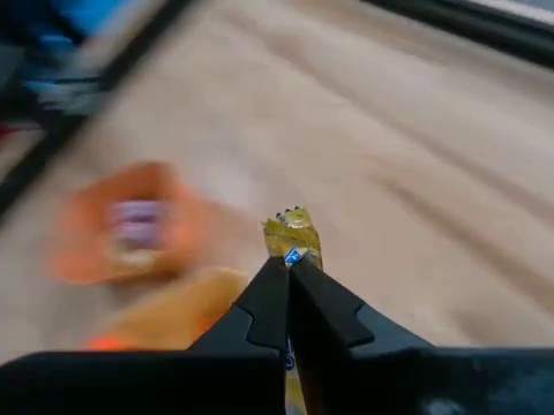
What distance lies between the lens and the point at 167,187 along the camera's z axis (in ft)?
1.298

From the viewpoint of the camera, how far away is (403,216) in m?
0.279

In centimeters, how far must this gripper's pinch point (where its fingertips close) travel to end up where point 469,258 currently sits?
18.6

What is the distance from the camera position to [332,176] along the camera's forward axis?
31.5 cm

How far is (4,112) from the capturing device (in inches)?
18.53

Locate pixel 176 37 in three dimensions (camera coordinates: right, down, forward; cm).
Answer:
(-13.6, -22.9, 49.5)

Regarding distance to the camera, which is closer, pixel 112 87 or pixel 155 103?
pixel 155 103

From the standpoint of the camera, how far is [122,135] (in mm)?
466

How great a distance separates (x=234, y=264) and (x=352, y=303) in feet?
0.844

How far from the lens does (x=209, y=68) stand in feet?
1.442

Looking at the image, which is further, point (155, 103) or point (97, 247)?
point (155, 103)

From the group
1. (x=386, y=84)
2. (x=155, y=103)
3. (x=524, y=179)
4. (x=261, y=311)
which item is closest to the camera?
(x=261, y=311)

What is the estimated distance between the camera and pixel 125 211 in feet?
1.337

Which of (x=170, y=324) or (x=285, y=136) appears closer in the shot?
(x=170, y=324)

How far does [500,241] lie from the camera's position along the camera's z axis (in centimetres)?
24.7

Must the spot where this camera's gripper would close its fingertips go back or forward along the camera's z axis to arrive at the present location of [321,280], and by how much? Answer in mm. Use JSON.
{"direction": "back", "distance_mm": 22}

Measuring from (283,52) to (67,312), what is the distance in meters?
0.363

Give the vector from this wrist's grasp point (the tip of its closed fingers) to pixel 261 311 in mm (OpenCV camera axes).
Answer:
(-7, 1, -39)

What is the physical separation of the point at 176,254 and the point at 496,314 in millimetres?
260

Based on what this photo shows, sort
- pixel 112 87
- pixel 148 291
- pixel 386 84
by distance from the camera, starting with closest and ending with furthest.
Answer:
pixel 386 84
pixel 148 291
pixel 112 87

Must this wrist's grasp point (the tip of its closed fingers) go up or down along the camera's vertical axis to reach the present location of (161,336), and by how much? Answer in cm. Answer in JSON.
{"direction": "down", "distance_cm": 8.5}

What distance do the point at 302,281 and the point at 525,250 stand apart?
0.213 metres

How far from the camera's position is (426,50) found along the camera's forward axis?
1.054ft

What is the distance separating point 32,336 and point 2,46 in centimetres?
36.1

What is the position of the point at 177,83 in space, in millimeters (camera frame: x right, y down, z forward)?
(-124, -153, 456)

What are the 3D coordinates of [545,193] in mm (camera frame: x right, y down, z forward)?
(170, -9, 246)

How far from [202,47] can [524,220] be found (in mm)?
389
